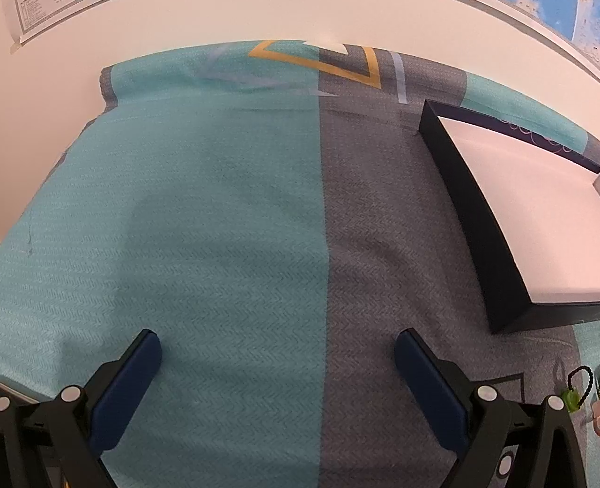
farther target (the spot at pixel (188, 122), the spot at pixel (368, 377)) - The spot at pixel (188, 122)
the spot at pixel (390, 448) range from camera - 87 mm
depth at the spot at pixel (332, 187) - 170 mm
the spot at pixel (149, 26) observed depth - 234 mm
